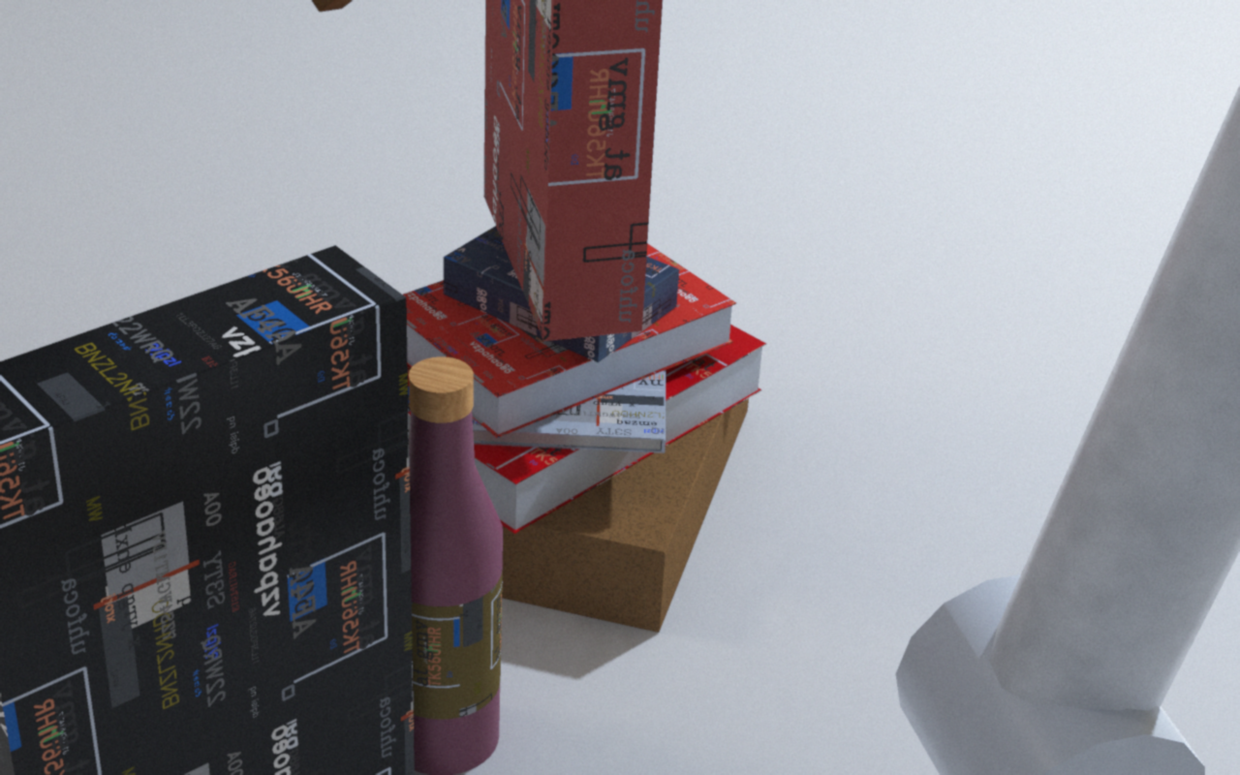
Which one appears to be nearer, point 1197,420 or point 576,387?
point 1197,420

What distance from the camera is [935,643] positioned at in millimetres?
894

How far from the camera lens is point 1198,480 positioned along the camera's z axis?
77.4cm

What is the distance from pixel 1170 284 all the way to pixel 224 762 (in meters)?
0.473

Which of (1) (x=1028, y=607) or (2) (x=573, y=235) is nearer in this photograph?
(1) (x=1028, y=607)

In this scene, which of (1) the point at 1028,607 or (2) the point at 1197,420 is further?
(1) the point at 1028,607

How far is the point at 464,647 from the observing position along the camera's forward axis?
0.979 metres

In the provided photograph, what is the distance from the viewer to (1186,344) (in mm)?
757

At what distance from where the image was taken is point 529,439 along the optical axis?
3.635ft

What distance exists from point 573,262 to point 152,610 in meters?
0.322

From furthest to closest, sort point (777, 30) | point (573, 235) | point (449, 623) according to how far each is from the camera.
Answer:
point (777, 30) → point (573, 235) → point (449, 623)

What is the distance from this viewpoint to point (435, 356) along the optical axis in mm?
1127

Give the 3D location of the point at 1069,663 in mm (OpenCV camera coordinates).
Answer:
(188, 115, 827)

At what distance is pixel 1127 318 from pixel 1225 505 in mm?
675

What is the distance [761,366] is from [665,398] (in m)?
0.233

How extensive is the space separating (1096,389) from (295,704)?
2.167ft

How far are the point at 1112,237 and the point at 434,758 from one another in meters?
0.767

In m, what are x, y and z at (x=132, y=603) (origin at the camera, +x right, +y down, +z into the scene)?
(-0.204, 0.090, 0.826)

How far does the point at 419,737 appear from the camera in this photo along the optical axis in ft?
3.320

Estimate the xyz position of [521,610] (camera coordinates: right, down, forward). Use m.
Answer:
(-0.057, 0.129, 1.136)

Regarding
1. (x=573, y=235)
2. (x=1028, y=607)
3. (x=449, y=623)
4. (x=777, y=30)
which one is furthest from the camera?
(x=777, y=30)

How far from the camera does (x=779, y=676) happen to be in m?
1.100

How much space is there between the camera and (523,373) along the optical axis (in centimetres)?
110.0
